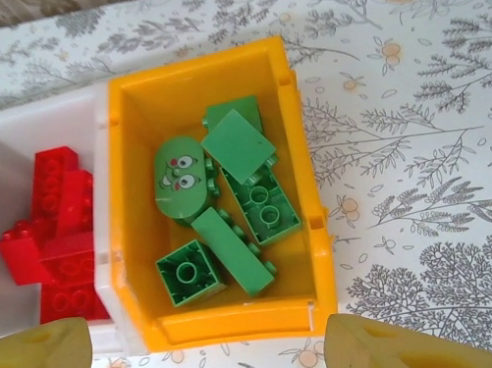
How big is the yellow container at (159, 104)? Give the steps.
Actual span ~ 18.0 cm
Edge pixels: (201, 57), (228, 340)
Span in pixels = sqrt((228 - 201)**2 + (340 - 57)**2) = 284 px
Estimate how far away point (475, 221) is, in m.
0.25
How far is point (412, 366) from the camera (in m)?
0.07
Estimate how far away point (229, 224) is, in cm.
26.7
